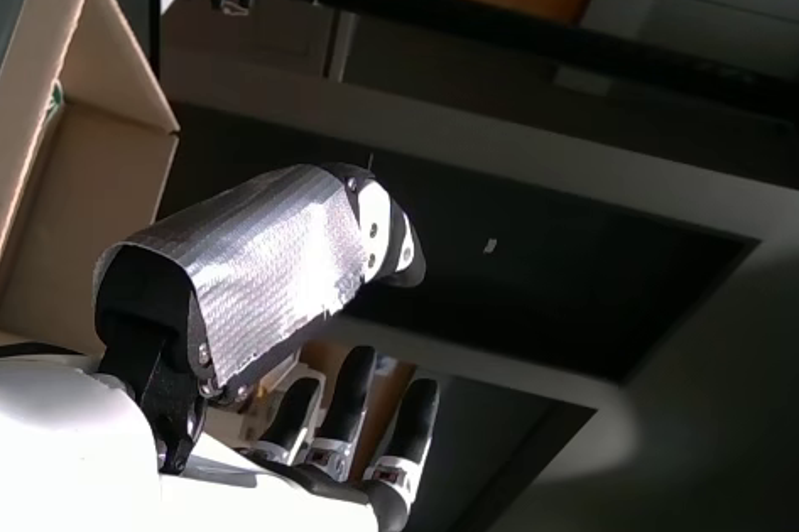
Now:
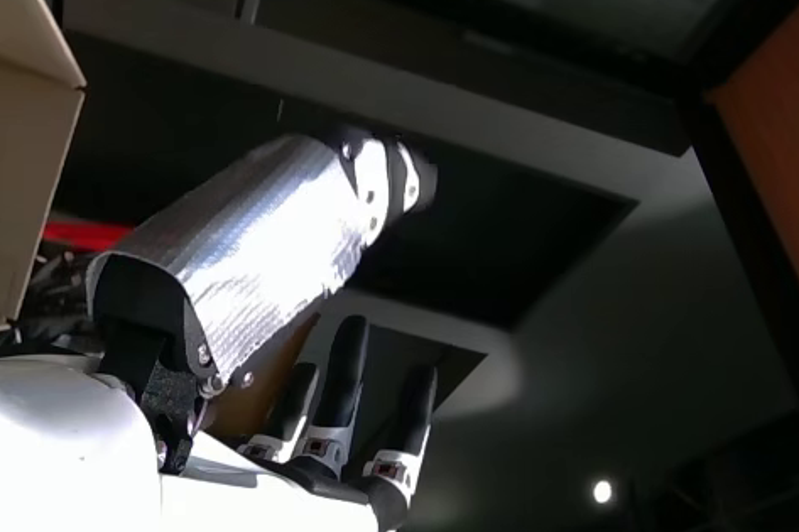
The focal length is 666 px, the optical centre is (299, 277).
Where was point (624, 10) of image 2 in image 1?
[728, 43]
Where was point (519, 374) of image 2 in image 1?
[633, 431]
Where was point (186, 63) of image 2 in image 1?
[277, 123]
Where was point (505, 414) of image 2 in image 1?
[621, 475]
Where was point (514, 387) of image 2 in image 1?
[629, 446]
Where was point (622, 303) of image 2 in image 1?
[748, 352]
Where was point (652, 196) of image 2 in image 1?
[775, 234]
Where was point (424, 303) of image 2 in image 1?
[526, 355]
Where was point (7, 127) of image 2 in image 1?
[107, 173]
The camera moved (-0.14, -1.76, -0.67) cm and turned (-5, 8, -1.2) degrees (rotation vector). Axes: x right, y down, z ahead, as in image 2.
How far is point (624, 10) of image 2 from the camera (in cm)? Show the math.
Same point in image 1: (728, 43)
Lens distortion: small
Without the rotation = (728, 43) rotated by (5, -8, 1.2) degrees = (623, 4)
Shift in y = 4 − 10 = -6 px, too small to triangulate
Estimated depth ≈ 232.4 cm
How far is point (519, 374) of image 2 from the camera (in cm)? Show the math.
Same point in image 1: (633, 431)
Lens distortion: small
Without the rotation = (633, 431) rotated by (5, -8, 1.2) degrees = (517, 369)
Shift in y = 369 − 374 = -5 px, too small to triangulate
Estimated depth ≈ 347.2 cm
